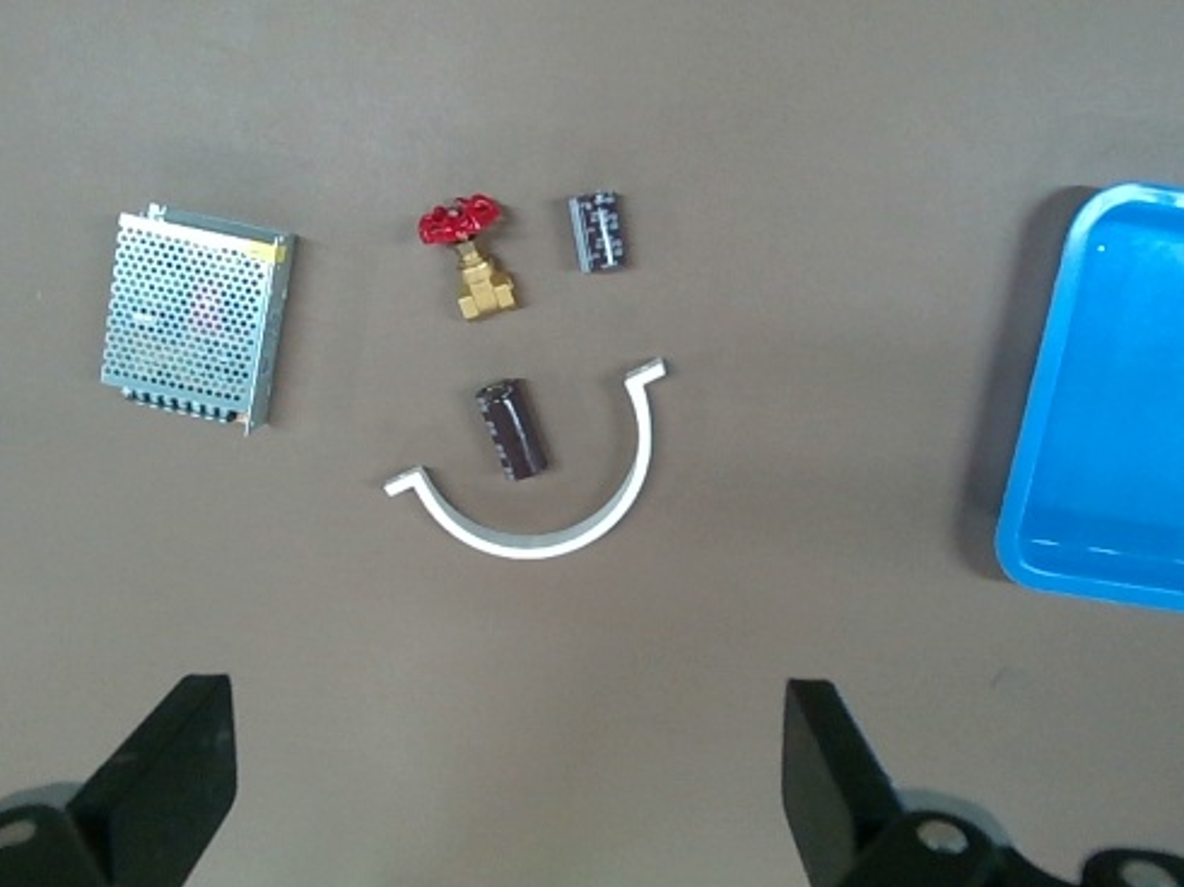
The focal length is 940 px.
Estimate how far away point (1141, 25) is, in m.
0.572
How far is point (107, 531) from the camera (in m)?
0.651
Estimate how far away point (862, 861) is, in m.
0.103
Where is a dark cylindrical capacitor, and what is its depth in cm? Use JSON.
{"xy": [502, 401], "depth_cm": 60.2}
